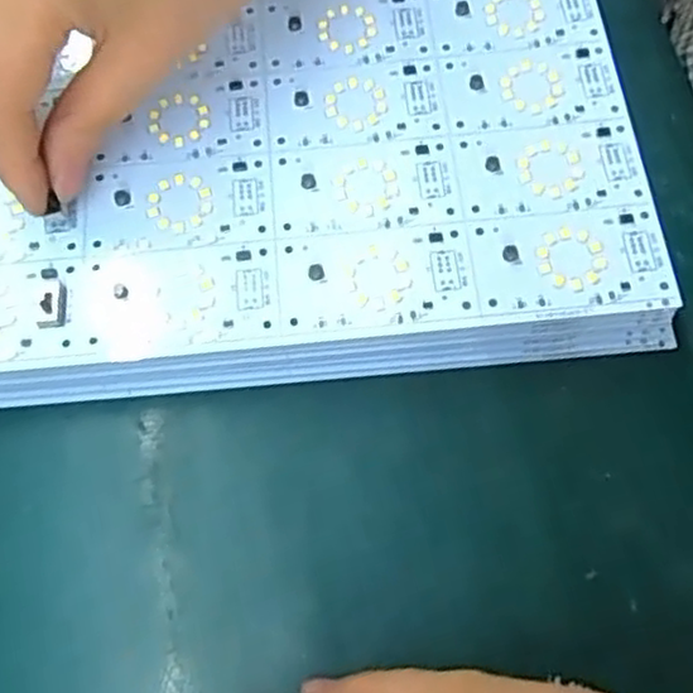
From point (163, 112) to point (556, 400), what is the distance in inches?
6.37

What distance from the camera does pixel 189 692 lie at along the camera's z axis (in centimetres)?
24.6

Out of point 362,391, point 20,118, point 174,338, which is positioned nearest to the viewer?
point 20,118

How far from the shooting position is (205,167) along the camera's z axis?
26.4cm

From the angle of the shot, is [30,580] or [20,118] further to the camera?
[30,580]

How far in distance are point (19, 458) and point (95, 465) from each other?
0.080 ft

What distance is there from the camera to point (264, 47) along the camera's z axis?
0.909ft

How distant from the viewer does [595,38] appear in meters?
0.275

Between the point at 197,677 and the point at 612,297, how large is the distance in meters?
0.163

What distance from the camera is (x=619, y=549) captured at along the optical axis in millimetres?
258

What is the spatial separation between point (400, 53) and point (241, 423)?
13.8 centimetres

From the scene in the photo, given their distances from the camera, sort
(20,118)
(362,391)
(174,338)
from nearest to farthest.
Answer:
(20,118) < (174,338) < (362,391)

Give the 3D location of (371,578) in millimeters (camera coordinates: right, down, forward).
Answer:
(8, 68, 257)

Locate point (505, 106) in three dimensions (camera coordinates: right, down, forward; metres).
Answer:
(0.054, -0.081, 0.268)

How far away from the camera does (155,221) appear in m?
0.259

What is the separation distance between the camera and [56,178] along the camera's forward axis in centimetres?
24.5

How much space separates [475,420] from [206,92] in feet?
0.468

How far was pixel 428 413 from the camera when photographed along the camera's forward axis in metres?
0.273

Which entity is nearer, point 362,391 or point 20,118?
point 20,118

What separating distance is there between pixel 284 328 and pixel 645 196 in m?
0.122

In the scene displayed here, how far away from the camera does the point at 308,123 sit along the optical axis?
0.882 ft

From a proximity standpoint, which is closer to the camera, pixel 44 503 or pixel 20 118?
pixel 20 118

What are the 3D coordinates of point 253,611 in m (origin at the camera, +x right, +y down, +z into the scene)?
(-0.027, 0.076, 0.254)
